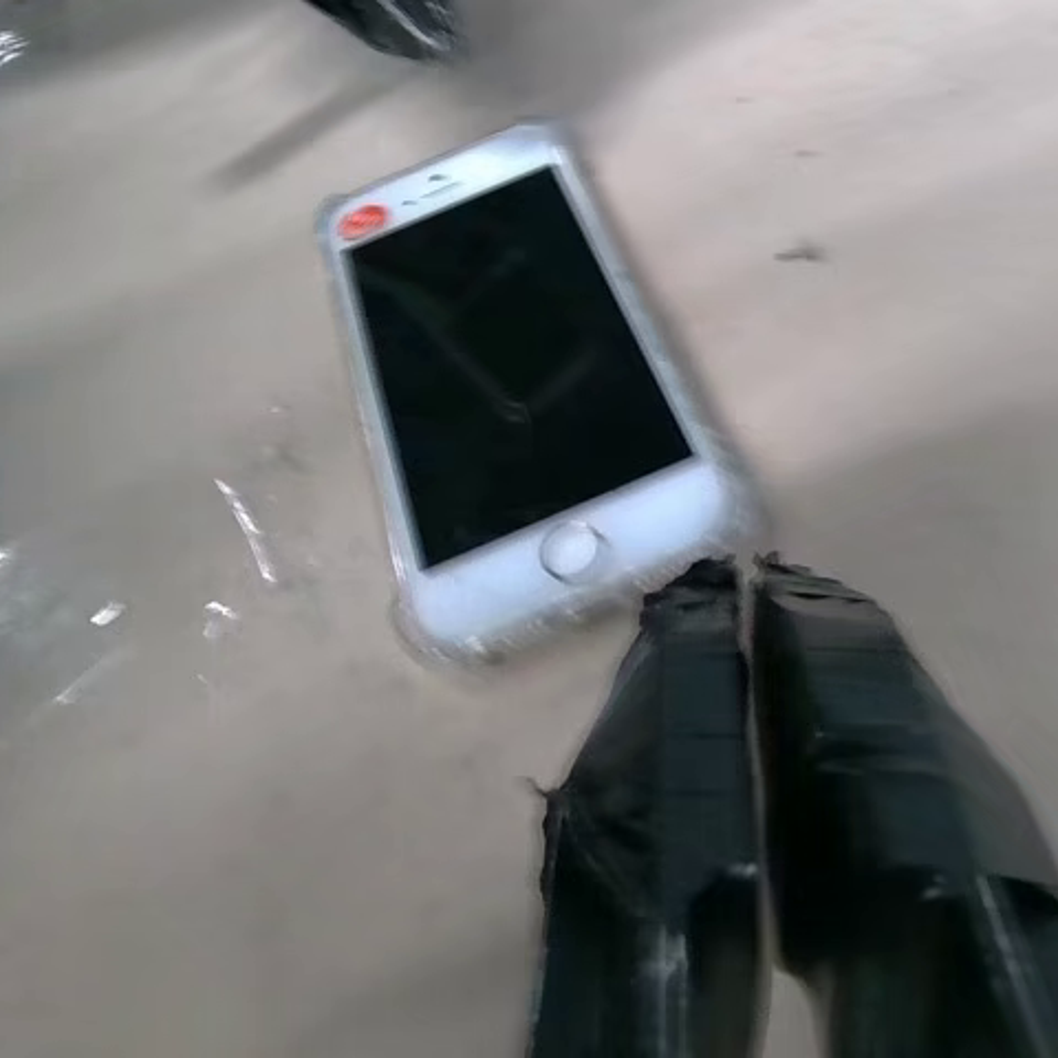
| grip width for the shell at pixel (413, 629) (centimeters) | 6.0 |
